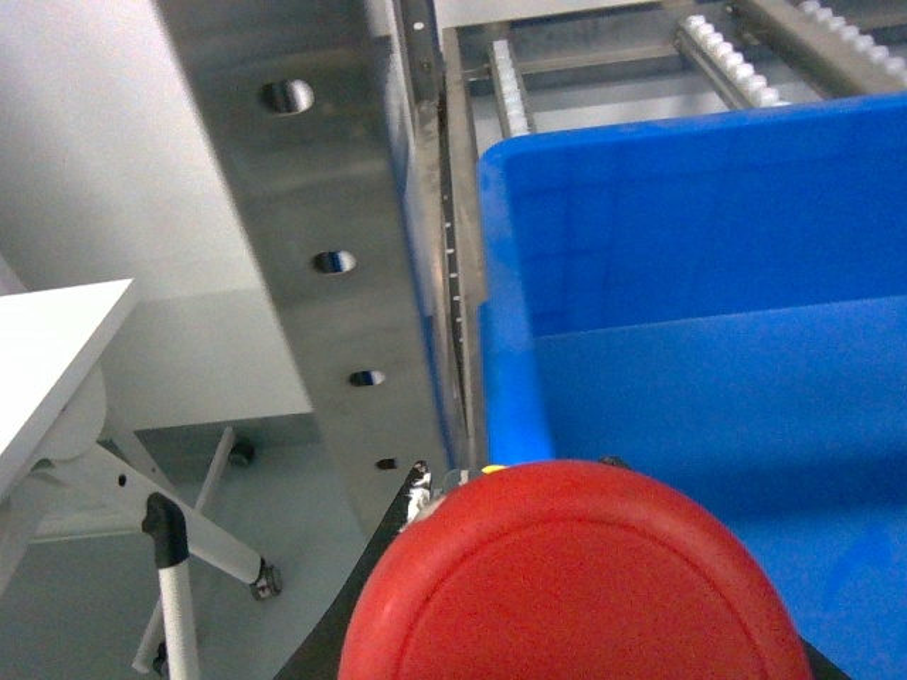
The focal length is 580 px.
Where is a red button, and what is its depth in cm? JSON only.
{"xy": [560, 580], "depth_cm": 6.5}
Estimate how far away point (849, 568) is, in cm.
30.2
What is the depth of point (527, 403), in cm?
19.7
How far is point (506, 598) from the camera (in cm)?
6.4
